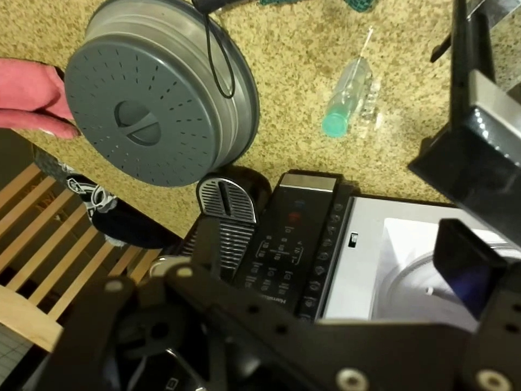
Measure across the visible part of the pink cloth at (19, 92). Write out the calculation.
Physical size ≈ 11.2 cm
Edges: (14, 129), (25, 60)
Size in pixels = √((25 − 14)² + (129 − 60)²) = 70 px
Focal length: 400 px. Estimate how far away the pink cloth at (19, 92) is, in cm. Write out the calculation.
Depth = focal length × physical size / size in pixels = 400 × 11.2 / 70 = 64.0 cm
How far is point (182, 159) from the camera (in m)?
0.512
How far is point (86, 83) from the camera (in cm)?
48.2
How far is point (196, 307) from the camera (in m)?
0.100
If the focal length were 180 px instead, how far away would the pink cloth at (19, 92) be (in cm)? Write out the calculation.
Depth = focal length × physical size / size in pixels = 180 × 11.2 / 70 = 28.8 cm
